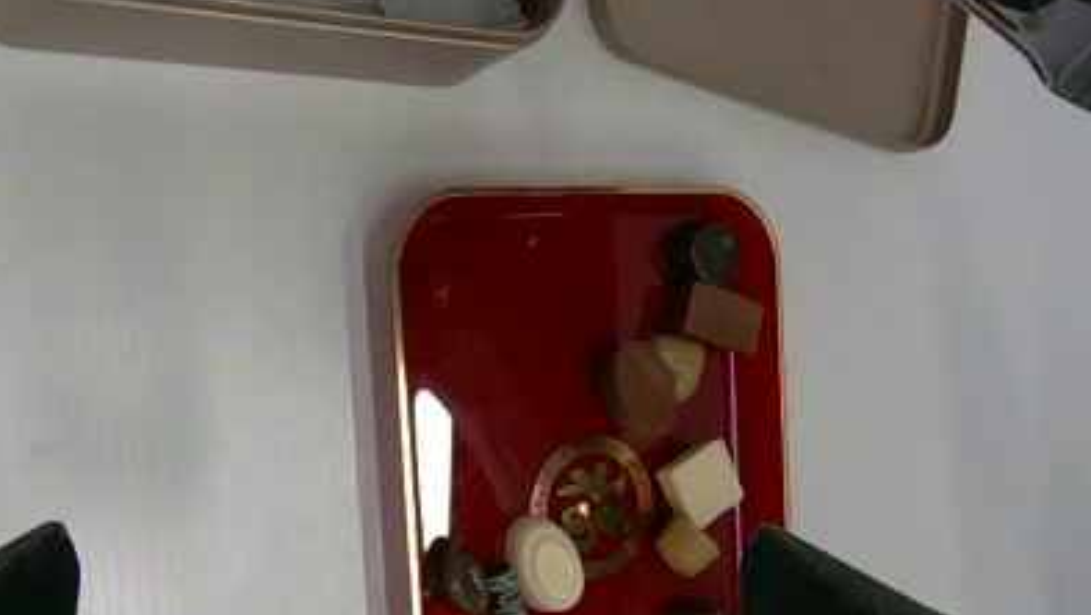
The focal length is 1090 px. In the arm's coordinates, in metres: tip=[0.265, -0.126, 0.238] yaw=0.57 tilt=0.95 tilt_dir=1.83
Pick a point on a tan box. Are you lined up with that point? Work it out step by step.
Tan box: at (20, 9)
Going straight down, the gripper lands at: (139, 482)
Gap right in the picture ≈ -0.040 m
Gap up in the picture ≈ 0.134 m
Picture right, in the arm's axes = (cos(yaw), sin(yaw)) = (cos(0.57), sin(0.57)) = (0.842, 0.540)
Picture up, in the arm's axes = (-sin(yaw), cos(yaw)) = (-0.540, 0.842)
Move = gap right × picture right + gap up × picture up = -0.040 × (0.842, 0.540) + 0.134 × (-0.540, 0.842) = (-0.106, 0.091) m
Target = tip + move = (0.265, -0.126) + (-0.106, 0.091) = (0.159, -0.035) m
Distance to move = √((-0.106)² + 0.091²) = 0.140 m
Lined up (within 0.02 m)? 0.140 ≥ 0.02, so no
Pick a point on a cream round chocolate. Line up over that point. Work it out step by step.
Cream round chocolate: at (544, 555)
Going straight down, the gripper lands at: (139, 482)
Gap right in the picture ≈ 0.144 m
Gap up in the picture ≈ -0.029 m
Picture right, in the arm's axes = (cos(yaw), sin(yaw)) = (cos(0.57), sin(0.57)) = (0.842, 0.540)
Picture up, in the arm's axes = (-sin(yaw), cos(yaw)) = (-0.540, 0.842)
Move = gap right × picture right + gap up × picture up = 0.144 × (0.842, 0.540) + (-0.029) × (-0.540, 0.842) = (0.137, 0.053) m
Target = tip + move = (0.265, -0.126) + (0.137, 0.053) = (0.402, -0.073) m
Distance to move = √(0.137² + 0.053²) = 0.147 m
Lined up to begin with (within 0.02 m)? 0.147 ≥ 0.02, so no
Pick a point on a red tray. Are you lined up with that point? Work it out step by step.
Red tray: at (519, 286)
Going straight down, the gripper lands at: (139, 482)
Gap right in the picture ≈ 0.137 m
Gap up in the picture ≈ 0.070 m
Picture right, in the arm's axes = (cos(yaw), sin(yaw)) = (cos(0.57), sin(0.57)) = (0.842, 0.540)
Picture up, in the arm's axes = (-sin(yaw), cos(yaw)) = (-0.540, 0.842)
Move = gap right × picture right + gap up × picture up = 0.137 × (0.842, 0.540) + 0.070 × (-0.540, 0.842) = (0.078, 0.133) m
Target = tip + move = (0.265, -0.126) + (0.078, 0.133) = (0.343, 0.007) m
Distance to move = √(0.078² + 0.133²) = 0.154 m
Lined up (within 0.02 m)? 0.154 ≥ 0.02, so no
